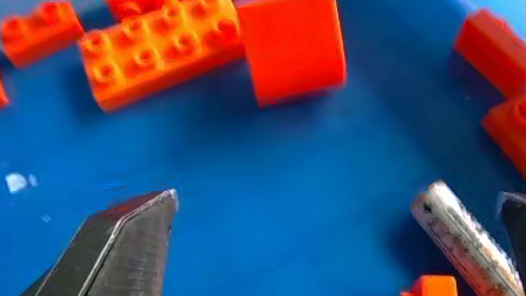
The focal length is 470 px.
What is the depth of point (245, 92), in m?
0.166
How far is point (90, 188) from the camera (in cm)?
15.6
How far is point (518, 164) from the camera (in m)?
0.145
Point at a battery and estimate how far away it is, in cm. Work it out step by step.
Position in the image: (471, 256)
Endpoints: (461, 274), (497, 244)
Size in the image = sqrt((497 - 461)^2 + (274 - 244)^2) = 47 px
Actual size: about 1.3 cm
Depth = focal length * actual size / size in the image = 470 * 1.3 / 47 = 13.0 cm
